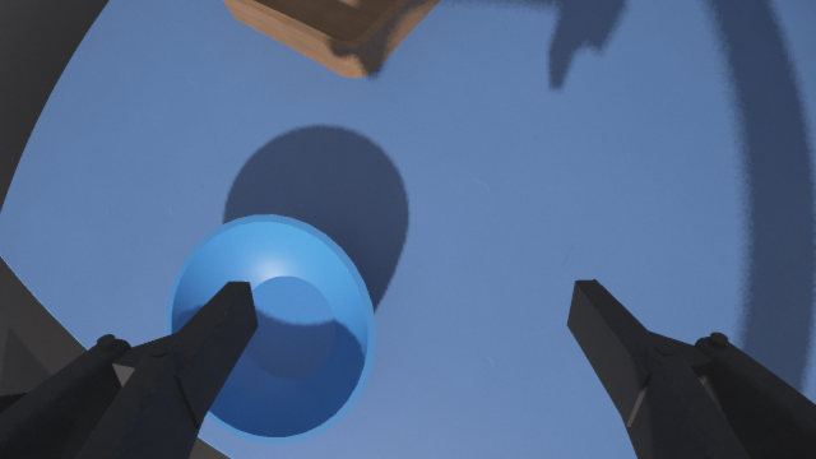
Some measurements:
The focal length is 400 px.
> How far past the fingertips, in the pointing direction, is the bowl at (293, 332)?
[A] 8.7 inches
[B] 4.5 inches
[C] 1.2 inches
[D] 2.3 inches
D
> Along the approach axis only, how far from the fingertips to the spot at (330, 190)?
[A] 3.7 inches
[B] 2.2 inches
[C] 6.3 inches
A
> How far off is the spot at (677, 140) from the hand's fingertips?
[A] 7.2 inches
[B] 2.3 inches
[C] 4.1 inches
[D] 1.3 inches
A
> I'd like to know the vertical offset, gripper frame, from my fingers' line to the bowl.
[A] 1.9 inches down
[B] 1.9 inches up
A
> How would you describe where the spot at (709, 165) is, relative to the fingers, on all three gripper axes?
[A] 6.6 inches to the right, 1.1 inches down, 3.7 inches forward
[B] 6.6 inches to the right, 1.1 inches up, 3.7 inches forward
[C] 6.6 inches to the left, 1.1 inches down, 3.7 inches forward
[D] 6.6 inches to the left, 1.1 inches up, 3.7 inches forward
B
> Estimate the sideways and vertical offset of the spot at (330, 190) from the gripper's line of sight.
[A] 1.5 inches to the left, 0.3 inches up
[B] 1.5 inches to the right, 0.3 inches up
A
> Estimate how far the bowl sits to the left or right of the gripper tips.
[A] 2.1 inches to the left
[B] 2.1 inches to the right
A
